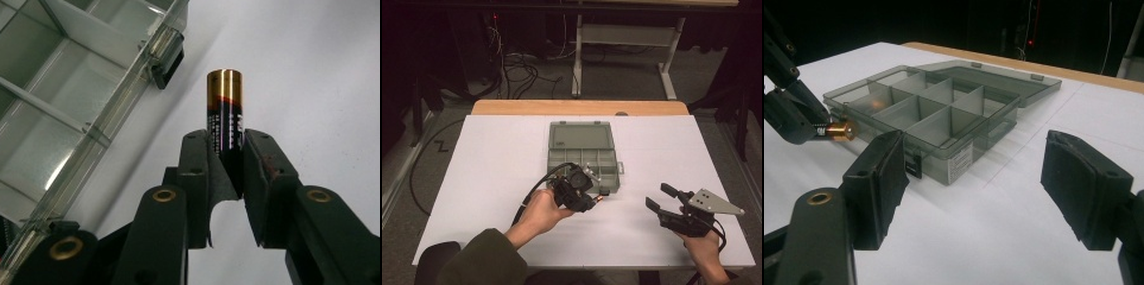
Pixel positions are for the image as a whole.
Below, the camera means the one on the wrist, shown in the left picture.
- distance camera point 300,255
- 7.1 centimetres
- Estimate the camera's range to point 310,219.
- 6.3 centimetres
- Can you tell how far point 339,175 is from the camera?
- 24.0 centimetres
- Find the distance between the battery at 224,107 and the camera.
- 12.3 centimetres
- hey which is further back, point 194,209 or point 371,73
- Point 371,73
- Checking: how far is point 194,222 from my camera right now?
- 8.0 centimetres
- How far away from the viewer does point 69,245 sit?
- 6.0 centimetres
